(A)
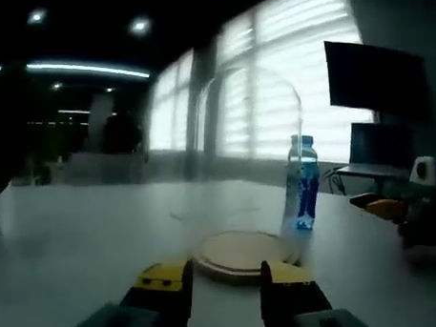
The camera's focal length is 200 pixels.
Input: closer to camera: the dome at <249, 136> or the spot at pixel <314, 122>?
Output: It's the dome at <249, 136>.
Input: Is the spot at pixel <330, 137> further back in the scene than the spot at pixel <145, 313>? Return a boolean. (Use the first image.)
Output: true
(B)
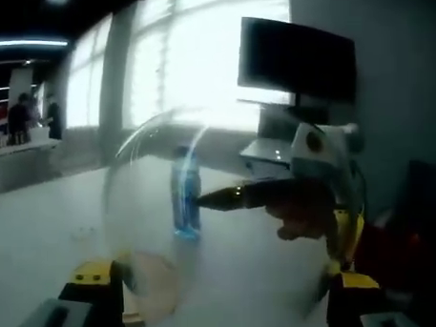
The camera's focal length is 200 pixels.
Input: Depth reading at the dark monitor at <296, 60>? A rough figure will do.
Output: Somewhere near 32 in.
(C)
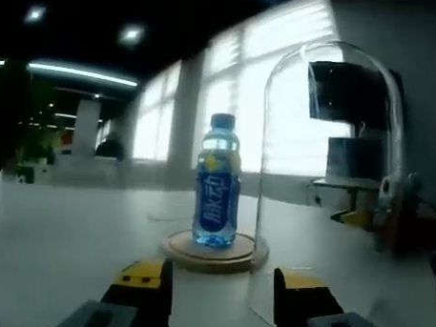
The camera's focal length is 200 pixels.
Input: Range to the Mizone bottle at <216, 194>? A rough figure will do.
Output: Looks like 12 in.
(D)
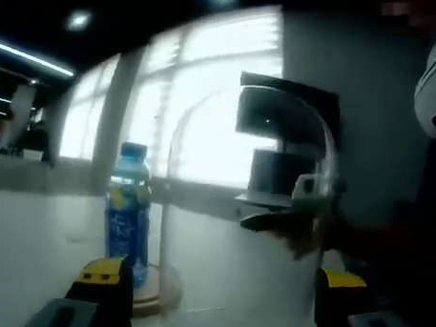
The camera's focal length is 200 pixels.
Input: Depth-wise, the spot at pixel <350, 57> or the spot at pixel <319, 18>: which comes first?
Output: The spot at pixel <350, 57> is closer to the camera.
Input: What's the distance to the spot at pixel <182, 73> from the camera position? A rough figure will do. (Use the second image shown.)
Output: Estimated at 64 in.
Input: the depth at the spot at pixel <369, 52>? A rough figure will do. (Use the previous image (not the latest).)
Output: The depth is 39 in.
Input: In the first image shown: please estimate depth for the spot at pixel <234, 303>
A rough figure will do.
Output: 7 in.
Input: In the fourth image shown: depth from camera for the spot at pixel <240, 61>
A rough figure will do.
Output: 65 in from the camera.
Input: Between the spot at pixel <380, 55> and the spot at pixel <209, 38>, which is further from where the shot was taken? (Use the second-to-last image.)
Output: Farther: the spot at pixel <209, 38>
